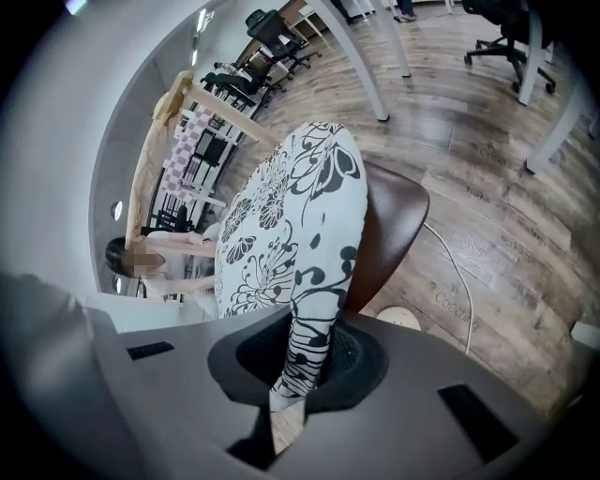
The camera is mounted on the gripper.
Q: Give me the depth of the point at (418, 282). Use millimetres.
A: 401 mm
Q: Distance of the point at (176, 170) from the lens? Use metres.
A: 1.134 m
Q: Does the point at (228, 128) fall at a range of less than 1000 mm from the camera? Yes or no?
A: No
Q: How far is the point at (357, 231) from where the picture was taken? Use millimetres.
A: 75 mm
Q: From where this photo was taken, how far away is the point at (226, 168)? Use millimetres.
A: 2197 mm
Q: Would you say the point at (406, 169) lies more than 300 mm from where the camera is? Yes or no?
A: Yes
